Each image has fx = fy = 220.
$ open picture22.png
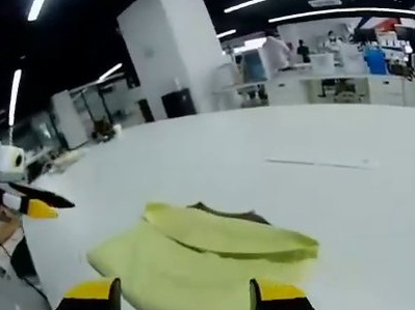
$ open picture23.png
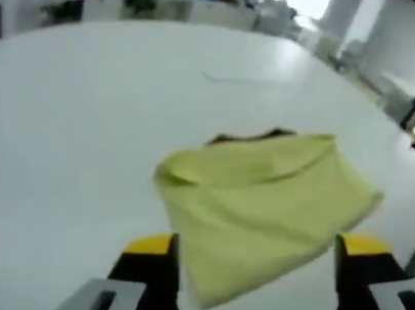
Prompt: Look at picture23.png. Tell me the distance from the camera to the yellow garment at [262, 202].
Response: Approximately 0.280 meters.

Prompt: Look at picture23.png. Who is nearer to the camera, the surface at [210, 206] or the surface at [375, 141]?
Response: That would be the surface at [210, 206].

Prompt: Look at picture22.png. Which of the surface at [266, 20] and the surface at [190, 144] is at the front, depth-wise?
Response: The surface at [190, 144], I think.

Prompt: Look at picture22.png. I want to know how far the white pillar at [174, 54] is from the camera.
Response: 2.825 meters.

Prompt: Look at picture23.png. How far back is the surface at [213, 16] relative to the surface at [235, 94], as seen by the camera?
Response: It's 1.569 meters farther away.

